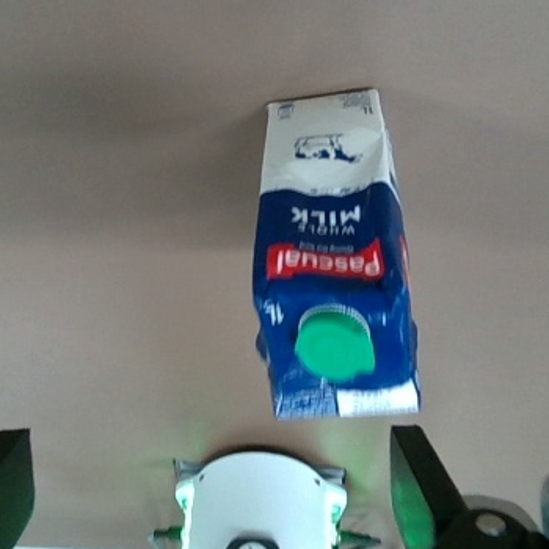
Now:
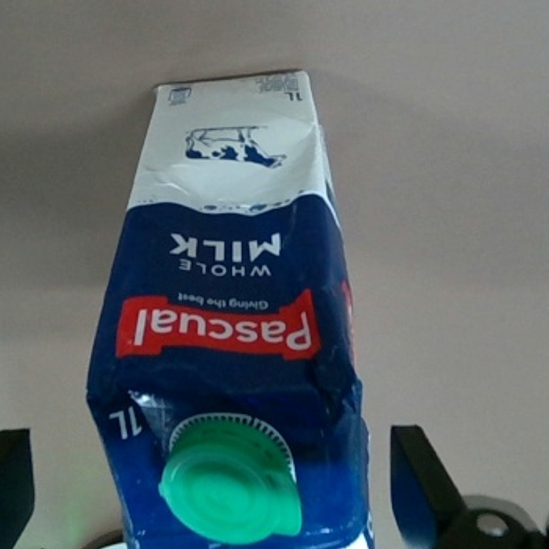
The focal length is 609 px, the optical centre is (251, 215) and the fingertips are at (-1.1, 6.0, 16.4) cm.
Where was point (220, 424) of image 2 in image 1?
[328, 313]
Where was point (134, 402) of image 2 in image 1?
[279, 303]
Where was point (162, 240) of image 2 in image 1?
[285, 212]
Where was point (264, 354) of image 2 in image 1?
[351, 278]
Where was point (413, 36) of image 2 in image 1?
[457, 60]
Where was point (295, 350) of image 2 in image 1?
[370, 275]
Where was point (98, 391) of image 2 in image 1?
[262, 297]
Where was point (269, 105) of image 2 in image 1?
[349, 118]
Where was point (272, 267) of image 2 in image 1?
[355, 227]
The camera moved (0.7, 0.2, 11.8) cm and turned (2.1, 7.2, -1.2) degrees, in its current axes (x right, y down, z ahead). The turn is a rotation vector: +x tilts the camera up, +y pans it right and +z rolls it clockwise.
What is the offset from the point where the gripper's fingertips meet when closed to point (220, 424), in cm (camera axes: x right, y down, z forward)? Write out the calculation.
Match in image 1: (328, 313)
Lens distortion: small
With the camera's turn undone = (328, 313) rotated by (-2.1, -7.2, 1.2) degrees = (249, 336)
Parallax in y = 336 − 424 = -88 px
Pixels from centre = 336 − 215 = 121 px
Depth = (focal length × move down − pixels from centre × move ahead) ÷ parallax = (609 × 0.2 − 121 × 11.8) ÷ (-88) = (121.8 − 1427.8) ÷ (-88) = -1306 ÷ (-88) = 14.8 cm
Right of the camera = (x − centre x) × depth ÷ focal length = (220 − 251) × 14.8 ÷ 609 = -0.8 cm
Down from the camera = (y − centre y) × depth ÷ focal length = (424 − 215) × 14.8 ÷ 609 = 5.1 cm
From the fingertips = (right, down, depth) − fingertips = (-0.8, 5.1, 14.8) − (-1.1, 6.0, 16.4) = (0.3, -0.9, -1.6) cm
Between the fingers? maybe
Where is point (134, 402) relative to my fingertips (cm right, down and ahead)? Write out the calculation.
Match in image 1: (279, 303)
Lens distortion: small
With the camera's turn undone = (279, 303) rotated by (-2.1, -7.2, 1.2) degrees = (200, 326)
Parallax in y = 326 − 402 = -76 px
Pixels from centre = 326 − 215 = 111 px
Depth = (focal length × move down − pixels from centre × move ahead) ÷ parallax = (609 × 0.2 − 111 × 11.8) ÷ (-76) = (121.8 − 1309.8) ÷ (-76) = -1188 ÷ (-76) = 15.6 cm
Right of the camera = (x − centre x) × depth ÷ focal length = (134 − 251) × 15.6 ÷ 609 = -3.0 cm
Down from the camera = (y − centre y) × depth ÷ focal length = (402 − 215) × 15.6 ÷ 609 = 4.8 cm
From the fingertips = (right, down, depth) − fingertips = (-3.0, 4.8, 15.6) − (-1.1, 6.0, 16.4) = (-1.9, -1.2, -0.8) cm
Between the fingers? maybe
